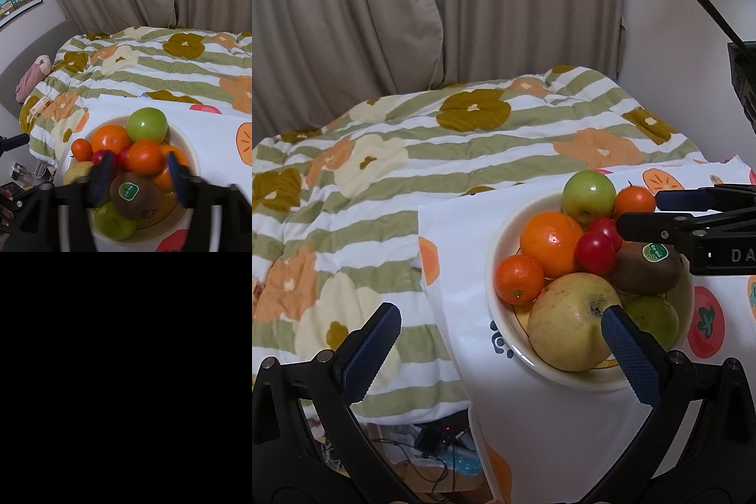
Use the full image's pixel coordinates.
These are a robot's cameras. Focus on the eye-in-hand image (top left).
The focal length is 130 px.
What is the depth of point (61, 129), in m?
0.546
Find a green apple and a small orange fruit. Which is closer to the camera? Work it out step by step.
Green apple: pixel (146, 124), depth ≈ 15.1 cm
Small orange fruit: pixel (144, 156), depth ≈ 12.1 cm
Comparison: 12.1 < 15.1
Closer: small orange fruit
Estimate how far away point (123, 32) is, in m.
0.991
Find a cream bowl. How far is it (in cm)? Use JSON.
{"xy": [191, 154], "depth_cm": 15.1}
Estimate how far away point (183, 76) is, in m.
0.534
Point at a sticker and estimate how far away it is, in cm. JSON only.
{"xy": [128, 191], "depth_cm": 11.1}
